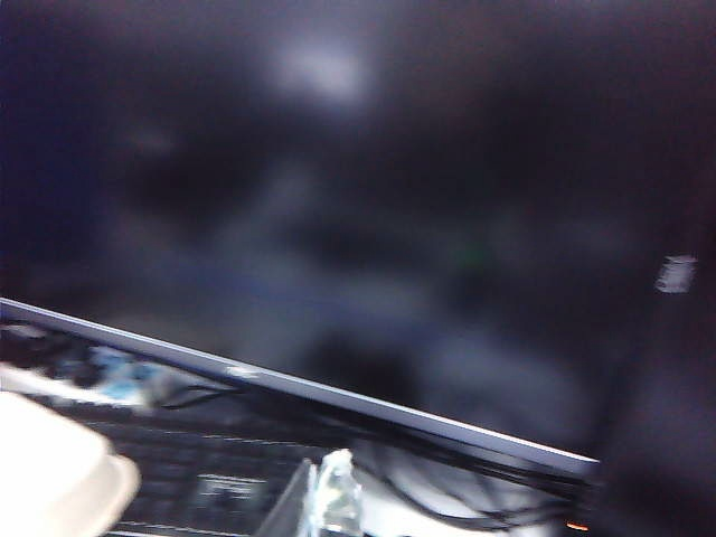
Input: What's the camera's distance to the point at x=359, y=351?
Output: 43.3 cm
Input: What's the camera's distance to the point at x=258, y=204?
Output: 41.0 cm
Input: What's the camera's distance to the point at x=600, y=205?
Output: 34.8 cm
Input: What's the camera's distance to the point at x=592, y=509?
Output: 43.6 cm
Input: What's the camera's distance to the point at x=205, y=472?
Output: 47.8 cm
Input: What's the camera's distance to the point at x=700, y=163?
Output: 32.3 cm
